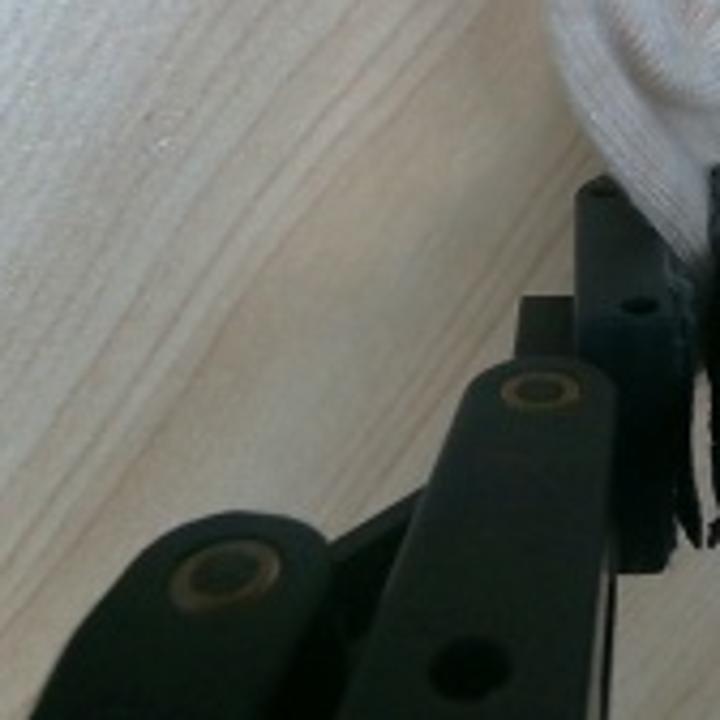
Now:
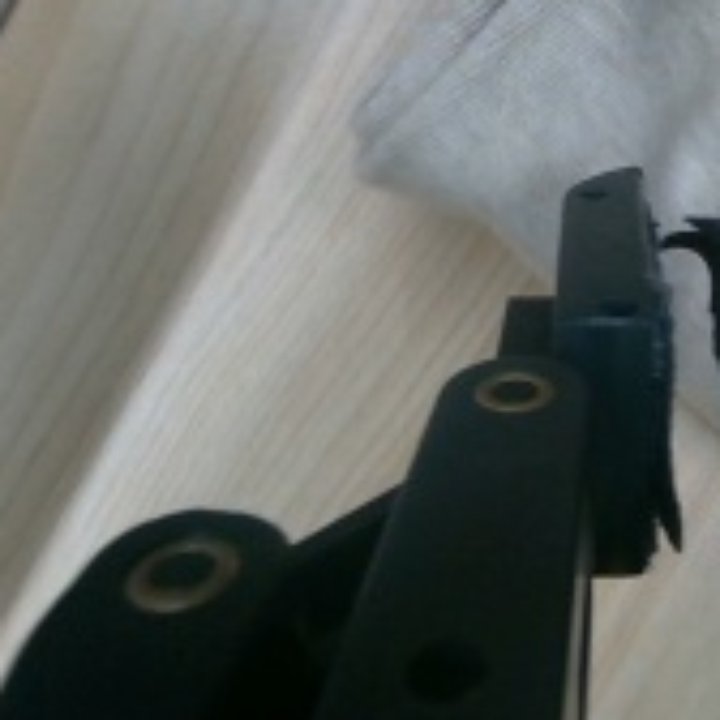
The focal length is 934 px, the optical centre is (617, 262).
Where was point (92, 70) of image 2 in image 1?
out of view
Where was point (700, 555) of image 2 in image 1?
out of view
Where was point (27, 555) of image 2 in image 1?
out of view
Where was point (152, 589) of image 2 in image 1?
on the gripper
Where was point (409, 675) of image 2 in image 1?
on the gripper
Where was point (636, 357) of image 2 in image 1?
on the gripper
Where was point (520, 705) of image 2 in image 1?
on the gripper
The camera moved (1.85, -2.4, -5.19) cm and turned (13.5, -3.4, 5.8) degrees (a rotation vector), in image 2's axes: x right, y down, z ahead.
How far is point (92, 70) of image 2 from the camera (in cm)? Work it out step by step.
Same point in image 1: out of view, so can't triangulate
Depth ≈ 15.1 cm
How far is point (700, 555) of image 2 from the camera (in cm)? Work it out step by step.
Same point in image 1: out of view, so can't triangulate
Depth ≈ 16.4 cm
